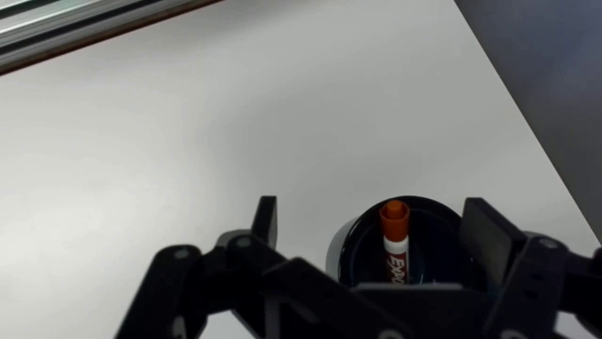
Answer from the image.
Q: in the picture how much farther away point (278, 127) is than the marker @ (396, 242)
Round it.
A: 11 centimeters
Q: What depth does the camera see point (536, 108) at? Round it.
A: 97 centimeters
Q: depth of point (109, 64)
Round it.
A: 33 centimeters
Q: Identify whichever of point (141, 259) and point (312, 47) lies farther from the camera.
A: point (312, 47)
